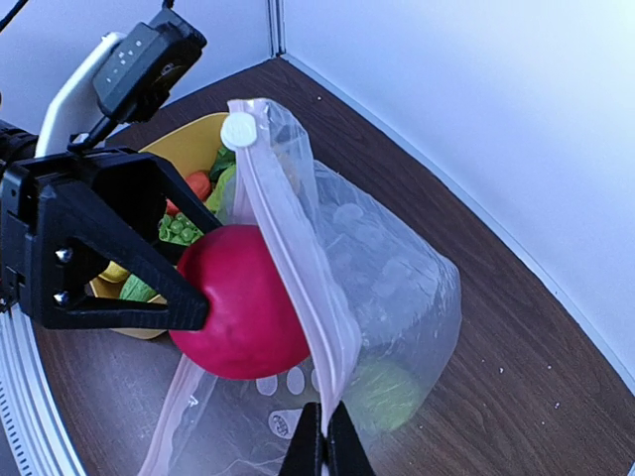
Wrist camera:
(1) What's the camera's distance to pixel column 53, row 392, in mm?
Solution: It's 339 mm away.
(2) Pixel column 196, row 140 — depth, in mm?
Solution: It's roughly 456 mm from the lens.
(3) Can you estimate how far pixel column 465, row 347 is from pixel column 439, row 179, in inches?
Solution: Roughly 11.2 in in a straight line.
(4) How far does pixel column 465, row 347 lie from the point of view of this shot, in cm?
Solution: The camera is 40.4 cm from pixel column 465, row 347.
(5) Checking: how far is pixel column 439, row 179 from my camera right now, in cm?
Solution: It's 54.8 cm away.
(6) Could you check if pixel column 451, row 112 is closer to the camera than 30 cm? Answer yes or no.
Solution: no
